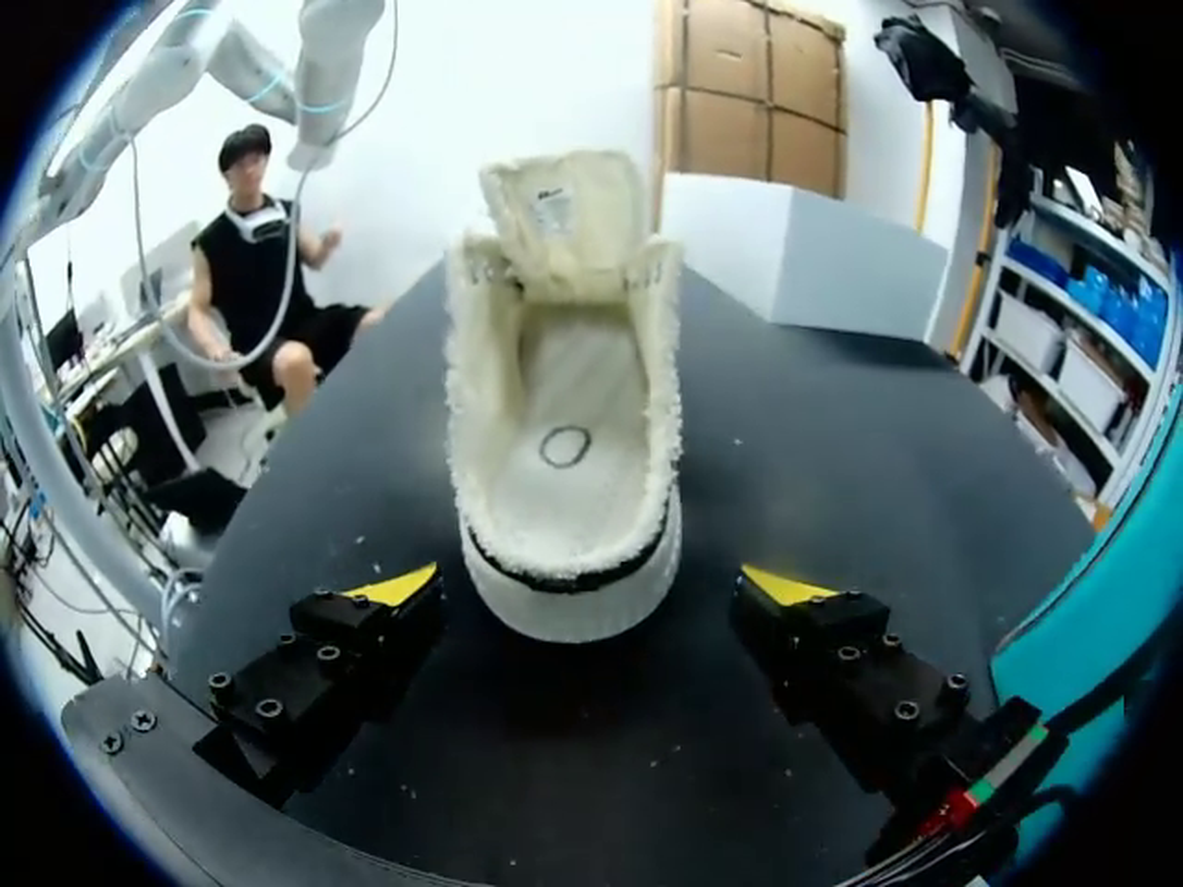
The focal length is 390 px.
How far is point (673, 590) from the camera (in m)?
0.13
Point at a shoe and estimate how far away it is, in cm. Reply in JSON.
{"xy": [564, 425], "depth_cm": 19.3}
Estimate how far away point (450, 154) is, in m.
1.11
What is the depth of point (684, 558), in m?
0.14
